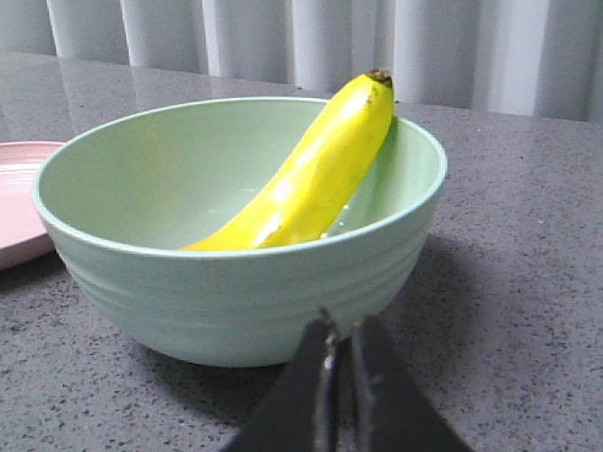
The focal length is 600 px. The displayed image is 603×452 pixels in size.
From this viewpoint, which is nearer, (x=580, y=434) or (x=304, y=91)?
(x=580, y=434)

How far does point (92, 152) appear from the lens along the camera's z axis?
33.7 centimetres

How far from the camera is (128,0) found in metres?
0.813

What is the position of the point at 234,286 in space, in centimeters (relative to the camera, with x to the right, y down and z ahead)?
(-2.4, 2.2, 22.0)

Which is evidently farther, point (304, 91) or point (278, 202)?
point (304, 91)

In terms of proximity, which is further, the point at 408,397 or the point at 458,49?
the point at 458,49

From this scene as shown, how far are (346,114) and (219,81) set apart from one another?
0.506 m

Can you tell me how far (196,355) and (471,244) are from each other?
220 millimetres

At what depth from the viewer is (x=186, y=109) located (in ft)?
1.230

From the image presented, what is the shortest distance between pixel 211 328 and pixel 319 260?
51 millimetres

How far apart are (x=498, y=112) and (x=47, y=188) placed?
52.0 centimetres

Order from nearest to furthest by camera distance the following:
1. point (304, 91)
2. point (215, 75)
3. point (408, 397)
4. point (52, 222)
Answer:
point (408, 397), point (52, 222), point (304, 91), point (215, 75)

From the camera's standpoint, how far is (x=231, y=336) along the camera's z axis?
0.787 ft

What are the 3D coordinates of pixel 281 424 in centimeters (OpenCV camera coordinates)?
(-0.3, 2.6, 7.9)

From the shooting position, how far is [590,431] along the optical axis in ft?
0.848

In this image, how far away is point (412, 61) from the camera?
68.1cm

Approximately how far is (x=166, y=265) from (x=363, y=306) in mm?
85

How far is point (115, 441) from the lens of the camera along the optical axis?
26.7 centimetres

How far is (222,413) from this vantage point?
0.910 feet

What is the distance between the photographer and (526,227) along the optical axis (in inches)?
16.54

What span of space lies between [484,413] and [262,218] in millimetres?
146

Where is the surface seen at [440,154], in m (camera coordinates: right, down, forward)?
(0.068, -0.034, 0.287)

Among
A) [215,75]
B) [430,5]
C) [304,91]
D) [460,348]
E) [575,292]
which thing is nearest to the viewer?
[460,348]
